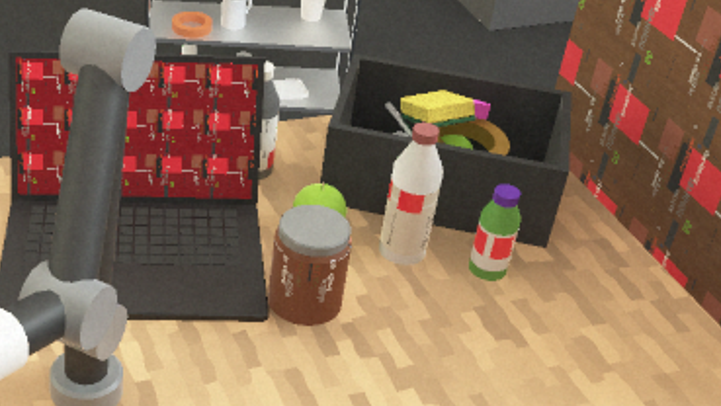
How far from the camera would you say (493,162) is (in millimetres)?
1438

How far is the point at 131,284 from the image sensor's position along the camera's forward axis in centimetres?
131.4

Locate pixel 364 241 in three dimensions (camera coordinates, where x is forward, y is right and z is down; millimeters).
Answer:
(1461, 4, 49)

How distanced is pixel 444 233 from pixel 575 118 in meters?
0.44

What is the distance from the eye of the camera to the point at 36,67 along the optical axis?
136.2 cm

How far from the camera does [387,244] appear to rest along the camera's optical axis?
1426mm

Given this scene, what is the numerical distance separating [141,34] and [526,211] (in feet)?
2.18

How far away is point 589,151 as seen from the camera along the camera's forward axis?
5.936 feet

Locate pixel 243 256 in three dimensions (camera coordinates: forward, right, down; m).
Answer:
(1.383, -0.144, 0.066)

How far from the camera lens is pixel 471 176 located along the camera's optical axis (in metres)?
1.45

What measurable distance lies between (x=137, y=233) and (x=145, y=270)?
2.80 inches

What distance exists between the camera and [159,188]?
56.68 inches

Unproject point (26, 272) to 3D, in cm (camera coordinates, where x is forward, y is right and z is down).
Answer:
(130.4, -39.6, 8.3)

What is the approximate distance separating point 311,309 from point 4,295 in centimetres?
35.6

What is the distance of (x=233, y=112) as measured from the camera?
4.676 feet

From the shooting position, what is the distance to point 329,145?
4.792 feet
